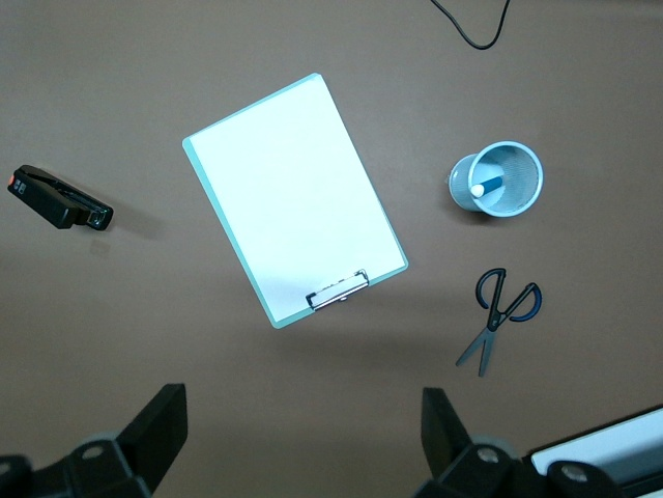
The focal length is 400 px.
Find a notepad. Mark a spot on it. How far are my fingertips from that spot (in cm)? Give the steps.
Where the fingertips would meet: at (307, 396), depth ≈ 16.4 cm
Notepad: at (280, 168), depth ≈ 57.9 cm
Forward = object depth - fingertip depth = 57.9 - 16.4 = 41.5 cm
Right of the fingertips ≈ -6.7 cm
Down from the fingertips ≈ -17.8 cm
Distance = √(forward² + right² + down²) = √(41.5² + (-6.7)² + (-17.8)²) = 45.7 cm
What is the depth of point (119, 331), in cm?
60.8
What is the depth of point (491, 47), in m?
0.557
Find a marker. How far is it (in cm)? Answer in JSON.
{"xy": [493, 184], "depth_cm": 55.3}
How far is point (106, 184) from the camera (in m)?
0.590
